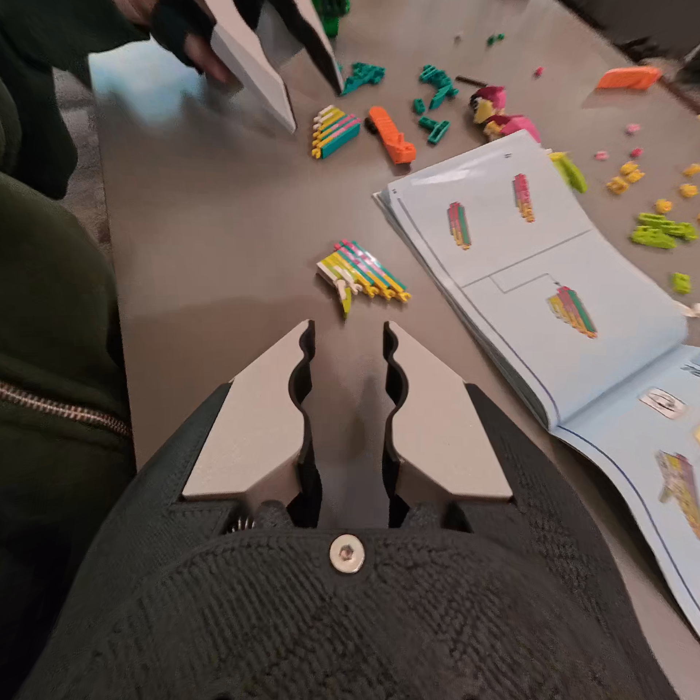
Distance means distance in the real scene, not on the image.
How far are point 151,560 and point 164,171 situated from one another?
24.9 centimetres

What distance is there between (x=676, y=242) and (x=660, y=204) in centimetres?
3.8

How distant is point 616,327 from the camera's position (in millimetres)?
183

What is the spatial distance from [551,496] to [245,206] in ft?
0.74

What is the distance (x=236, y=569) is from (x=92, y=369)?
0.14 meters

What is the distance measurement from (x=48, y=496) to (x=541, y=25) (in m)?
0.64

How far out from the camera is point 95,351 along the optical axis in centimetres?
14.5

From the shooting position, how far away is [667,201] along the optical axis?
256 mm

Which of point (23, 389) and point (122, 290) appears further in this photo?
point (122, 290)

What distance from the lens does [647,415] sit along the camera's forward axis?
0.16 m

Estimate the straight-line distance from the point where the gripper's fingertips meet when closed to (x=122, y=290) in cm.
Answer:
13.5

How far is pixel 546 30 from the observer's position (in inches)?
14.48

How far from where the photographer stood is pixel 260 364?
10.4 cm

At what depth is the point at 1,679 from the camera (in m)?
0.10

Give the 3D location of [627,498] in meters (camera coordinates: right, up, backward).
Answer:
(0.130, -0.070, -0.137)

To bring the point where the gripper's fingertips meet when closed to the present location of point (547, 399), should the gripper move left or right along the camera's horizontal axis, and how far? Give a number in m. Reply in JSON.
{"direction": "right", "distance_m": 0.108}

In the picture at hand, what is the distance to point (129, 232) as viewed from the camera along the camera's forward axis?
0.19 meters

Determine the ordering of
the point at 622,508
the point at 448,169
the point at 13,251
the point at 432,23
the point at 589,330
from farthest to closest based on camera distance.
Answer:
the point at 432,23 → the point at 448,169 → the point at 589,330 → the point at 622,508 → the point at 13,251

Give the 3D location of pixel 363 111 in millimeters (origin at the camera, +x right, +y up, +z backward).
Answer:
(12, 214, -264)

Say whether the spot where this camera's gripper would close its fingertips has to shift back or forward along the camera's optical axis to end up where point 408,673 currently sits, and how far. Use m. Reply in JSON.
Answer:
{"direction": "back", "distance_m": 0.115}

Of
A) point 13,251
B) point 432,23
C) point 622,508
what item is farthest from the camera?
point 432,23

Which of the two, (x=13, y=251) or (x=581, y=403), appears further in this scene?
(x=581, y=403)

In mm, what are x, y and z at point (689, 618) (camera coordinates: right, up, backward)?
(152, -120, -132)

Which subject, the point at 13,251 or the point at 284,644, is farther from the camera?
the point at 13,251

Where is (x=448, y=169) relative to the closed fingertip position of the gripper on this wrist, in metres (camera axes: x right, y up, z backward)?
(0.074, 0.121, -0.065)

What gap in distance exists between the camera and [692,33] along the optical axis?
14.76 inches

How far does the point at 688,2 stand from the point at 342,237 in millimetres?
595
